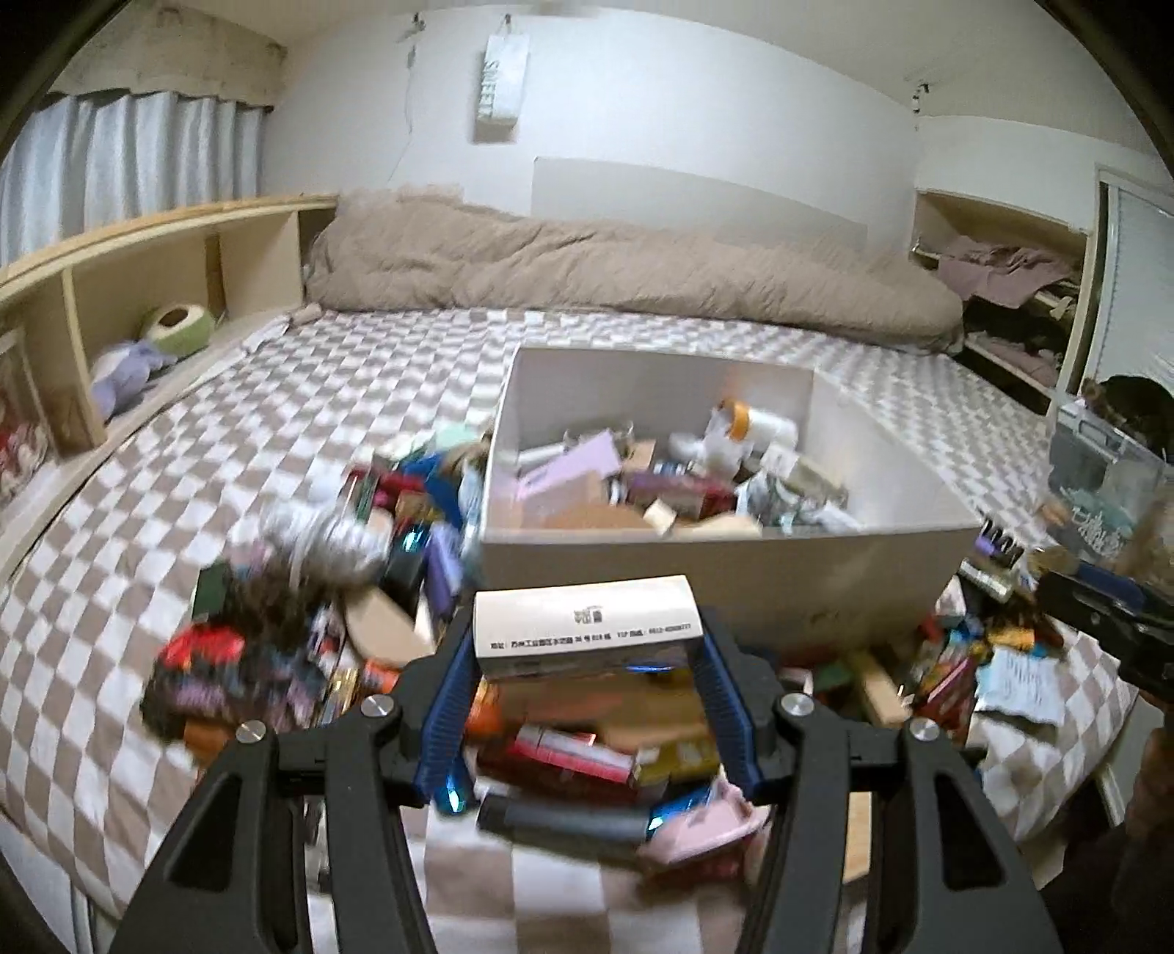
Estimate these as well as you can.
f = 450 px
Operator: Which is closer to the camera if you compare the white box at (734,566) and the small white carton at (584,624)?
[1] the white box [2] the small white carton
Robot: 2
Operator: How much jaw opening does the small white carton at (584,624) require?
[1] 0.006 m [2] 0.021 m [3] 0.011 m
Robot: 2
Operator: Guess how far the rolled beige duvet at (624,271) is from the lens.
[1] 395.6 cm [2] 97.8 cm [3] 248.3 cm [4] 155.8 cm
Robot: 2
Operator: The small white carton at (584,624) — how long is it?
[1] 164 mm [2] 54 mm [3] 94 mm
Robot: 2
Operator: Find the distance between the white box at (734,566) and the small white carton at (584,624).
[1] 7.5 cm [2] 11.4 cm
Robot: 2
